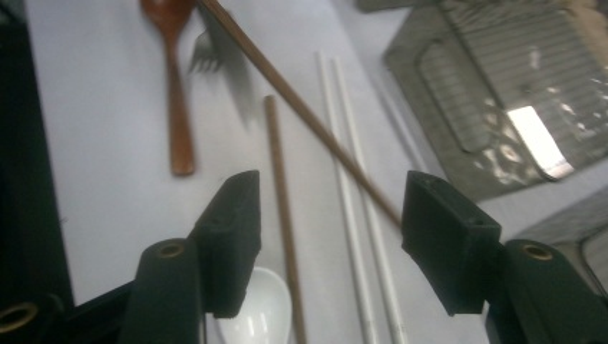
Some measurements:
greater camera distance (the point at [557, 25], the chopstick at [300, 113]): The point at [557, 25]
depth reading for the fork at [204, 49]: 244 millimeters
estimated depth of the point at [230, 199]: 81 millimeters
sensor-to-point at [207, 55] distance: 243 millimeters
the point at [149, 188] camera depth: 206 millimeters
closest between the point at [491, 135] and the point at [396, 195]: The point at [491, 135]
